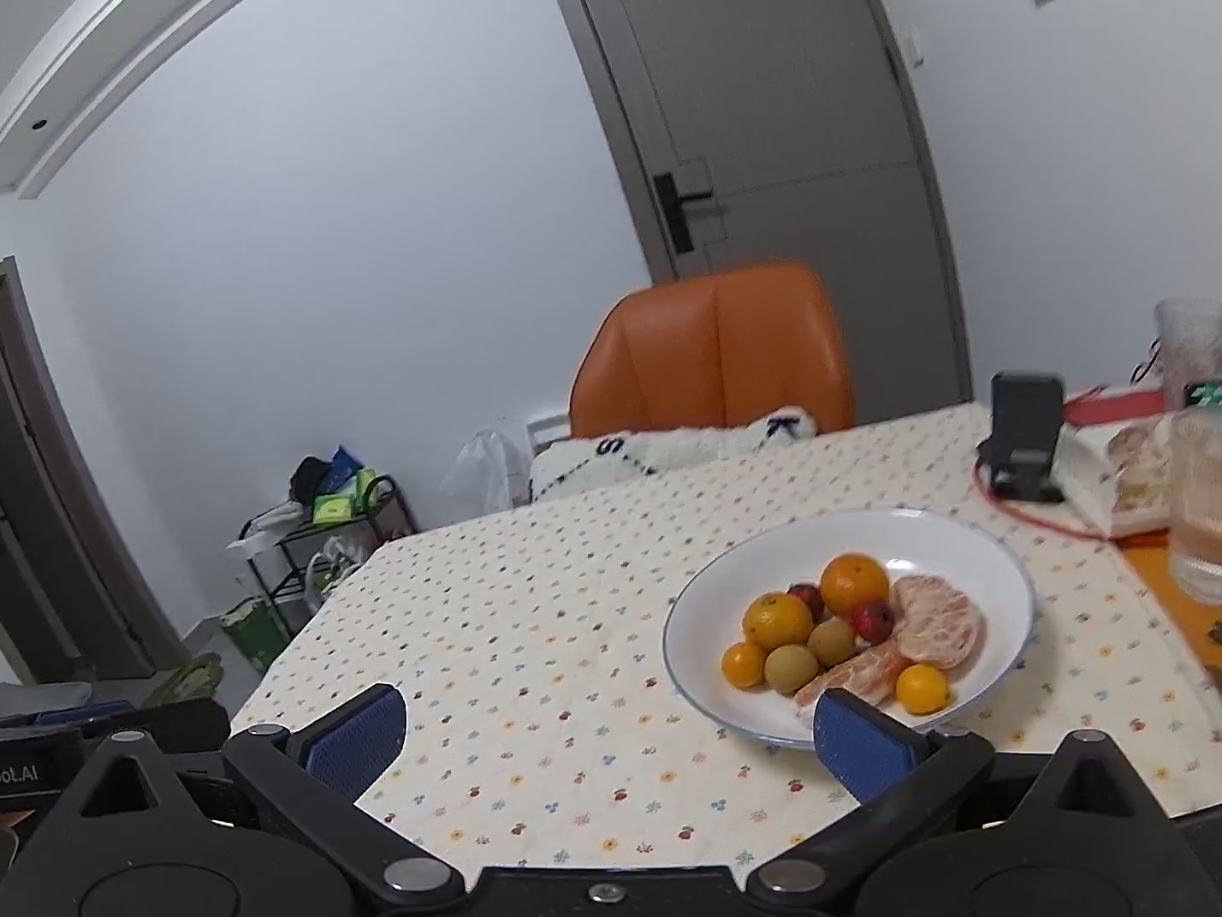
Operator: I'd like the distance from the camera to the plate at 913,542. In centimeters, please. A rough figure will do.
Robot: About 37 cm
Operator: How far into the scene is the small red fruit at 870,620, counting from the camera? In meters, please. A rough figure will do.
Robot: About 0.32 m
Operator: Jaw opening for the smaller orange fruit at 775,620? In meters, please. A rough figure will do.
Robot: About 0.04 m
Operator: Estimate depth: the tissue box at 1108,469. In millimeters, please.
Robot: About 316 mm
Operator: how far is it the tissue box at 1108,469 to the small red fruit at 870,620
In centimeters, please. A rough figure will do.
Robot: About 20 cm
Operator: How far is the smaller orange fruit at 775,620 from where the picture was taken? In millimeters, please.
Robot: About 343 mm
